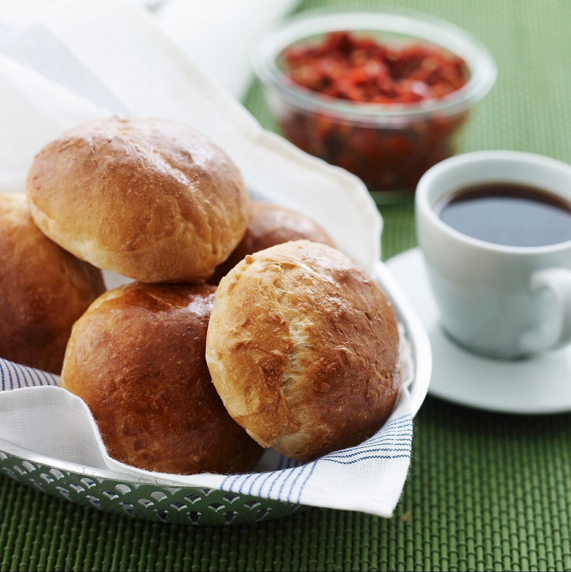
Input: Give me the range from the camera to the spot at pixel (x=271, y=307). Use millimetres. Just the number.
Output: 332
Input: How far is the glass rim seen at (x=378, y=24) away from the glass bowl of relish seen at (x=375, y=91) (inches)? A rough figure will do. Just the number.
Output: 3
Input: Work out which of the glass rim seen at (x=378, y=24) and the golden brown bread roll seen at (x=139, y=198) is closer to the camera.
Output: golden brown bread roll
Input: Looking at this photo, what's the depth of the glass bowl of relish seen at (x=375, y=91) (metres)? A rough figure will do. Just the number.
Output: 0.49
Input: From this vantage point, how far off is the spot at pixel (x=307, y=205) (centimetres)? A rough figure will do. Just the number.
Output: 44
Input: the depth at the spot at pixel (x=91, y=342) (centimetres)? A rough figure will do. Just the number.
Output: 35
